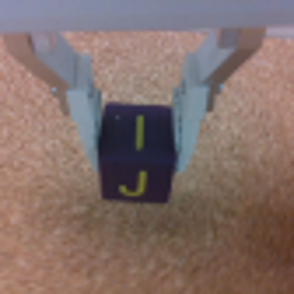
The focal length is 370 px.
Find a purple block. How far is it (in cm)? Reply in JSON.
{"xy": [138, 155], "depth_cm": 17.5}
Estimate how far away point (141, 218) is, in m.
0.231
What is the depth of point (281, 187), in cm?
24.6
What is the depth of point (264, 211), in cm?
23.5
